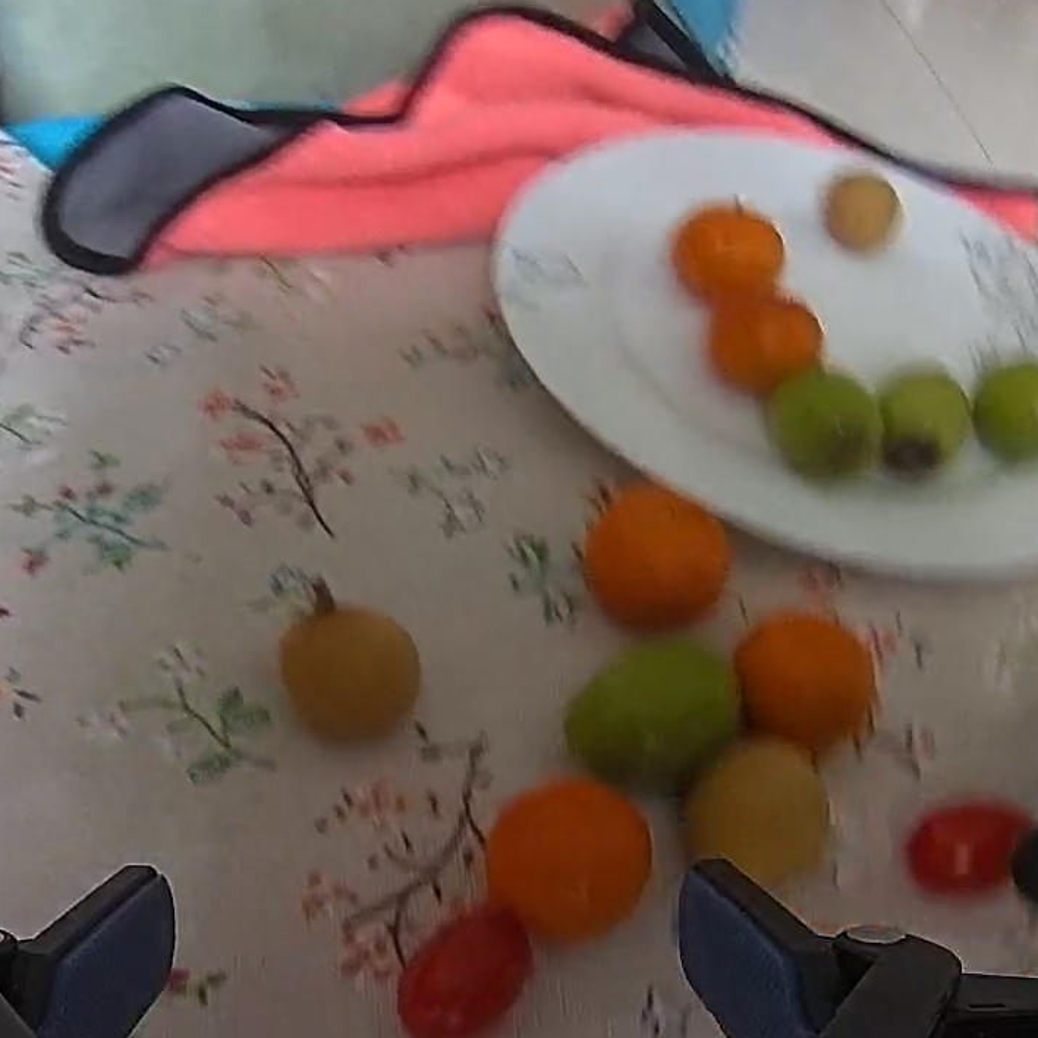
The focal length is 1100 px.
### Which lies at a shorter distance from the camera: the brown round fruit at (345,661) or the white plate at (606,324)? Answer in JSON.
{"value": "brown round fruit"}

### From this photo, how wide is the brown round fruit at (345,661)? In mm, please. Answer in JSON.
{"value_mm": 29}

### What would you say the width of the orange fruit at (565,867) is? In mm, please. Answer in JSON.
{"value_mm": 30}

